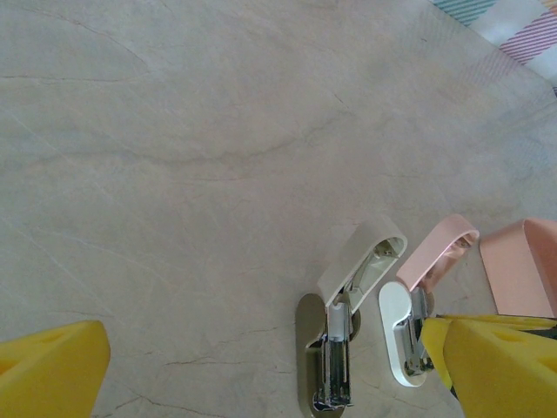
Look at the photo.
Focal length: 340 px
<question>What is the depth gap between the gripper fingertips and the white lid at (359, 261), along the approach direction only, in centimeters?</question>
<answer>7.0 cm</answer>
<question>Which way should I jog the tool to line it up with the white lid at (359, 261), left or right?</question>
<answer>Right</answer>
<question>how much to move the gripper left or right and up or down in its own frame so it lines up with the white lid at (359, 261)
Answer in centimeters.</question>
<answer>4.1 cm right, then 2.3 cm down</answer>
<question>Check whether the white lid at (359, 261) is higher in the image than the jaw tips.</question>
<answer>Yes</answer>
